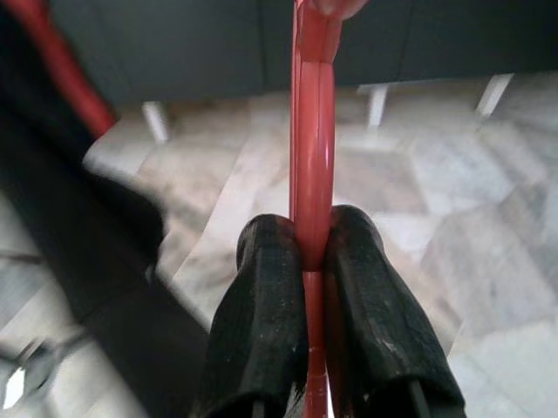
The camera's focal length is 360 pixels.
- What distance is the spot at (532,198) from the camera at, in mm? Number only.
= 960
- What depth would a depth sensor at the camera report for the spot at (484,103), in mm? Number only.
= 1147
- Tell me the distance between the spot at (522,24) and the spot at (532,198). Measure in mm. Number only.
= 450
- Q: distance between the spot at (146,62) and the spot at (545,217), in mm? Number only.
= 1121
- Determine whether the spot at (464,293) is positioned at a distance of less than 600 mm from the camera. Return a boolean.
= false
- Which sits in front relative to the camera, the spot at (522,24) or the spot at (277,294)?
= spot at (277,294)
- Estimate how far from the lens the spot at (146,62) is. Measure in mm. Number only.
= 892
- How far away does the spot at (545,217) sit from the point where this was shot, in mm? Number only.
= 923
